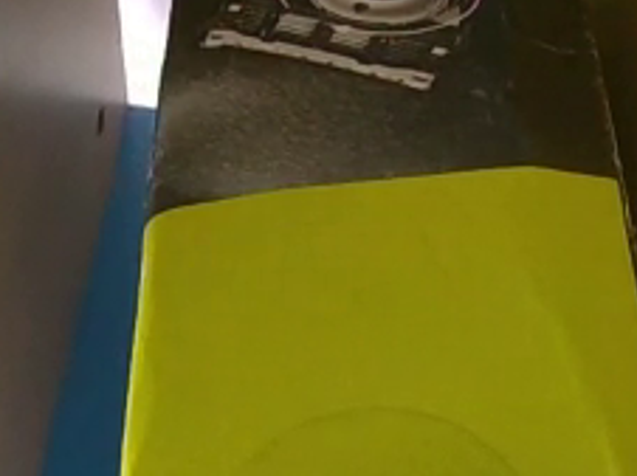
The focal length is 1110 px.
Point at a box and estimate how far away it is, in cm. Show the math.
Pixel: (398, 466)
Opposite edges: (142, 273), (632, 273)
Size in the image = 632 - 142 = 490 px
Real size ≈ 4.5 cm
Depth = focal length × real size / size in the image = 1110 × 4.5 / 490 = 10.2 cm
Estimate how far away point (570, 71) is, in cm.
11.4
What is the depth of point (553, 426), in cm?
9.4
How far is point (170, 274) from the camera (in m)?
0.102
